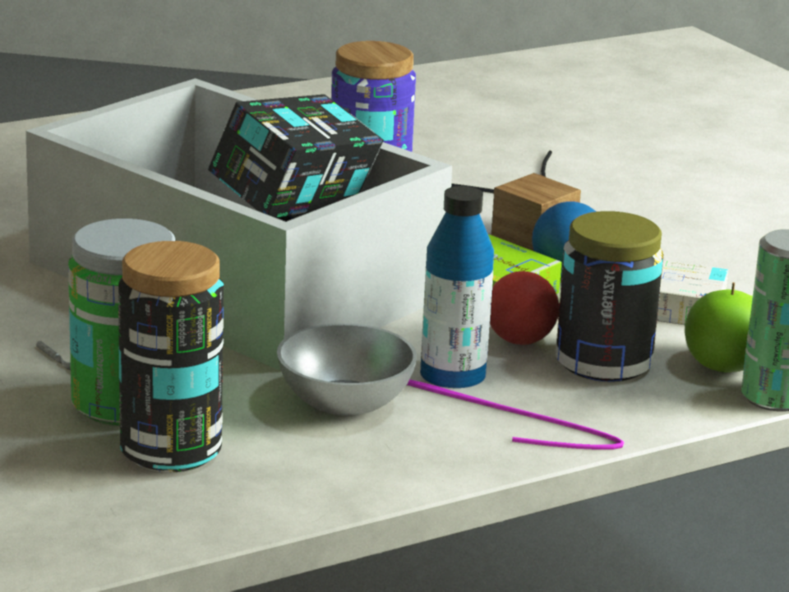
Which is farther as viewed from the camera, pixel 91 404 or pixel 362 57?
pixel 362 57

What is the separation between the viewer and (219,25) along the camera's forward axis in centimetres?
447.0

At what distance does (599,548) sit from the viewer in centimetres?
282.2

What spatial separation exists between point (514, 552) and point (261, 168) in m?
1.184

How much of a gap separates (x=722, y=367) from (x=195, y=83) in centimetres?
55.8

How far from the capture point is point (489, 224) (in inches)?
78.36

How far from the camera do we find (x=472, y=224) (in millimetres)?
1640

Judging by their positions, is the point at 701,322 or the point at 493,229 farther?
the point at 493,229

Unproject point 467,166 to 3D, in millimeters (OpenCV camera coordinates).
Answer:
(71, -127, 2122)

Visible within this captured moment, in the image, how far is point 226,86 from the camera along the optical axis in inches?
174.18

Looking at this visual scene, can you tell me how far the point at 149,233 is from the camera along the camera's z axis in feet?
5.209

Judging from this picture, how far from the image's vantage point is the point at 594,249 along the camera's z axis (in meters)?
1.660

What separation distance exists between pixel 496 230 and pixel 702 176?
0.288 meters

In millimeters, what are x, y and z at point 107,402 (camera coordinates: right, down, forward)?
(-211, 78, 1590)

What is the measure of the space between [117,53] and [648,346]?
2.981 meters

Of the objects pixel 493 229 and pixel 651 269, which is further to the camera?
pixel 493 229

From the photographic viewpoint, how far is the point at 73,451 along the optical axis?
1565mm

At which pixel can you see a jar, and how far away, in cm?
(170,356), 149.8 cm
